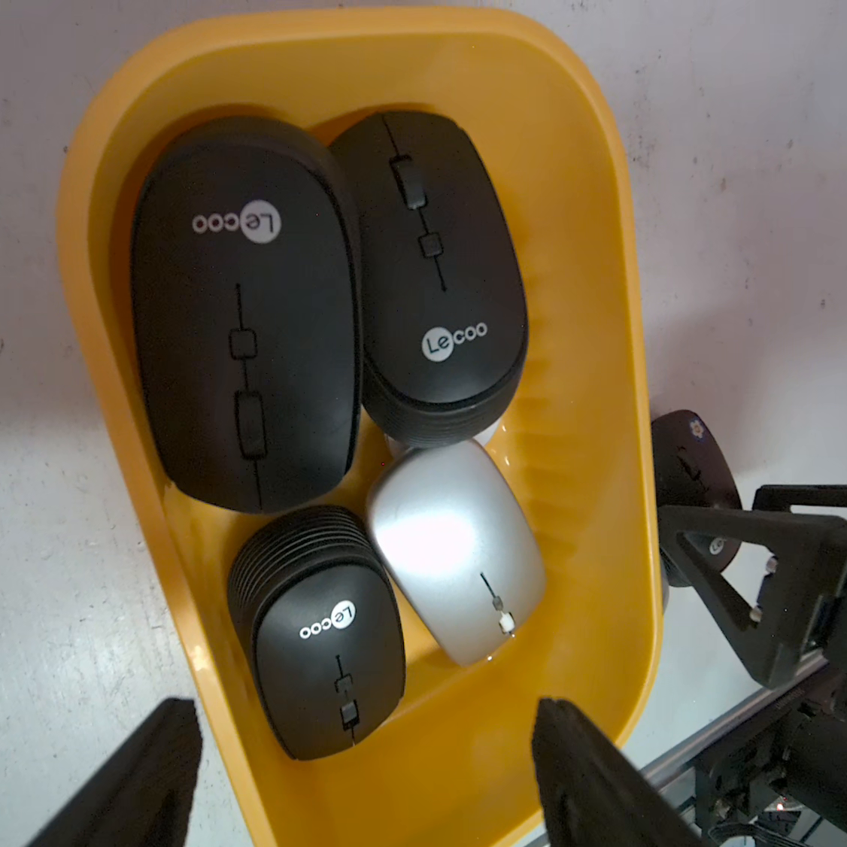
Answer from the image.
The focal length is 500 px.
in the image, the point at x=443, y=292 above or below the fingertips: Above
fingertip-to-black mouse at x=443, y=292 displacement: Right 2.4 centimeters / up 5.9 centimeters / forward 8.7 centimeters
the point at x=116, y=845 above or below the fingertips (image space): Below
